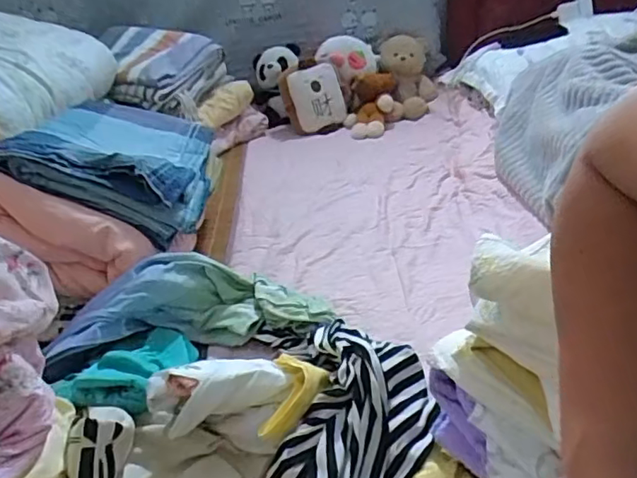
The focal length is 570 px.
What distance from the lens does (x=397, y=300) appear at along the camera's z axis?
86.9 cm

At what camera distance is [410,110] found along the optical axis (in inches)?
66.16

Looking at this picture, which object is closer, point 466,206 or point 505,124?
point 466,206

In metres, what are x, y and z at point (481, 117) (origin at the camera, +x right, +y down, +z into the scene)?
(0.425, -0.317, 1.451)

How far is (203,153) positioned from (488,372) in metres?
0.713

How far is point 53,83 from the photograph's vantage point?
44.25 inches

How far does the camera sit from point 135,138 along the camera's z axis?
37.99 inches

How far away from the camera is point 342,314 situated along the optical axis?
0.851 metres

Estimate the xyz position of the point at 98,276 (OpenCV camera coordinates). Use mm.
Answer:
(-304, 52, 799)

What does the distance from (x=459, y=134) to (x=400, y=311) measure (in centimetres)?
77.3

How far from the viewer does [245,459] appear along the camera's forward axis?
0.611 m

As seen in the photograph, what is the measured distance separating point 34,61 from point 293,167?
0.574 m

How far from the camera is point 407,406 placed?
60.3 centimetres

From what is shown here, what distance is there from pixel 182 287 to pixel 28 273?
0.813ft

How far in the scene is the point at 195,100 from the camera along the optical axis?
145.0cm

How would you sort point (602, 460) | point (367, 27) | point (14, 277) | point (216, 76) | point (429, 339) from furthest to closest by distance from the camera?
point (367, 27) → point (216, 76) → point (429, 339) → point (14, 277) → point (602, 460)

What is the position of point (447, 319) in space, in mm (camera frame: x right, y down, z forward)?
(186, 116, 809)

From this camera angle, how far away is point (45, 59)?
1141 millimetres

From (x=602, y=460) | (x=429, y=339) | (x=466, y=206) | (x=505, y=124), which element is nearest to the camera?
(x=602, y=460)

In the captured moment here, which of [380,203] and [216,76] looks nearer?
[380,203]

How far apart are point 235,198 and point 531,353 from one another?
862 mm

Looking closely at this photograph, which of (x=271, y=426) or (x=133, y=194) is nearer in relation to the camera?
(x=271, y=426)

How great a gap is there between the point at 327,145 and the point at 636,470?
4.238 feet
